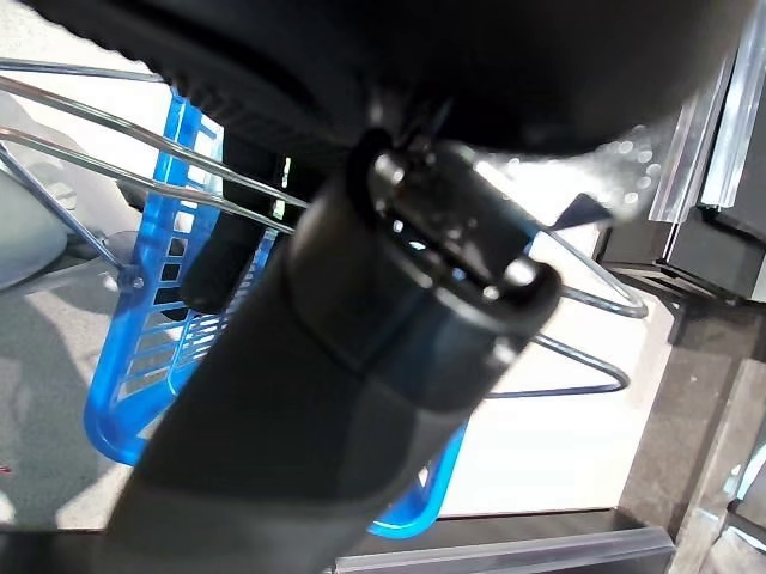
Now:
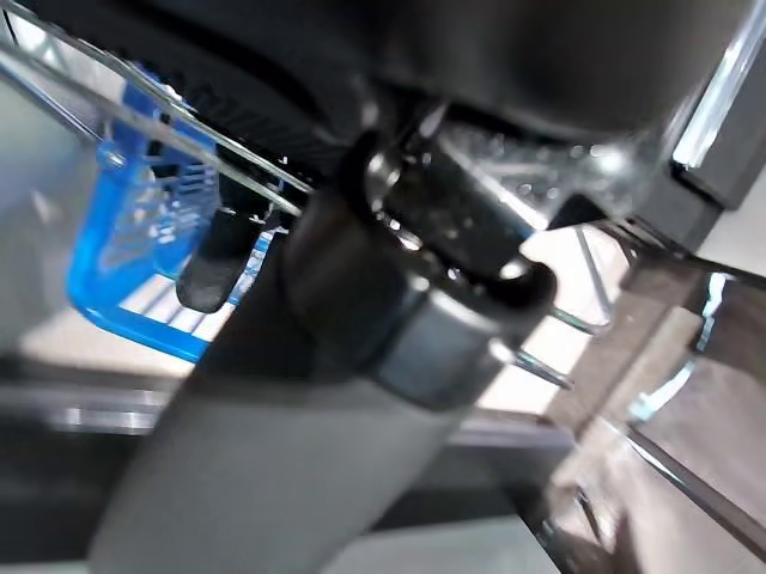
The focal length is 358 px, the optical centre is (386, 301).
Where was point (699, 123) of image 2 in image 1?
[721, 162]
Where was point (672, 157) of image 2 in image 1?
[699, 201]
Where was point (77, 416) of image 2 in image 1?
out of view
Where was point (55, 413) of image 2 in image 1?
out of view
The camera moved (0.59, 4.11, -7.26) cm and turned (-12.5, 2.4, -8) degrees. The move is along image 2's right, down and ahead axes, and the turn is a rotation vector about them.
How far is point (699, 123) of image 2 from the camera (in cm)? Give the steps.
Match in image 1: (721, 162)
Lens distortion: small
With the camera's turn undone = (721, 162) rotated by (12.5, -2.4, 8) degrees = (747, 123)
Parallax in x = 747 - 699 = 48 px
Pixels from centre = 747 - 386 = 361 px
Depth = (focal length · move right - pixels from centre · move ahead) / parallax = (358 · 0.59 - 361 · (-7.26)) / 48 = (211.22 - (-2620.86)) / 48 = 2832.08 / 48 = 59.0 cm
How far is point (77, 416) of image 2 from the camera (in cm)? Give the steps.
Match in image 1: out of view, so can't triangulate
Estimated depth ≈ 45.5 cm
